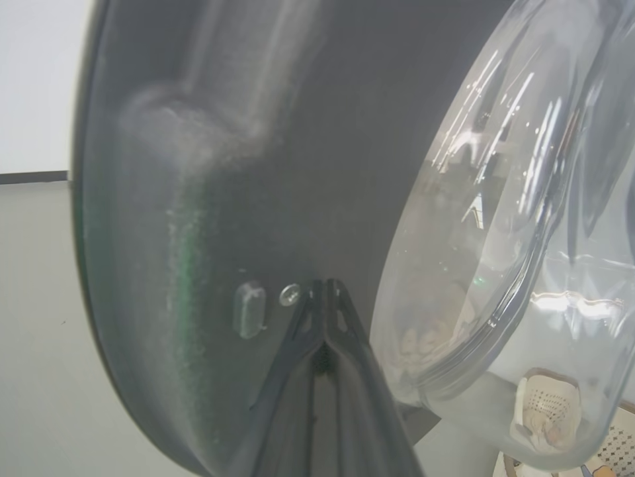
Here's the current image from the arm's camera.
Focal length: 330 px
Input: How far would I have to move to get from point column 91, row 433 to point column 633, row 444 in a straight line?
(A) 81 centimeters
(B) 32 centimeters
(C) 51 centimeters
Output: A
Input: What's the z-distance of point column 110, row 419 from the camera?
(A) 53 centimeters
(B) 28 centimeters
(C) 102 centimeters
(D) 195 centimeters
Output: A
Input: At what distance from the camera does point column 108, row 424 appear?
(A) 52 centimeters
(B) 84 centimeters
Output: A
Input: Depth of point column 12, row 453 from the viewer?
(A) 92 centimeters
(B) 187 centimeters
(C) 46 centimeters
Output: C
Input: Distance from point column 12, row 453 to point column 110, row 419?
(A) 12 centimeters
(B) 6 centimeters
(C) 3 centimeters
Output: A
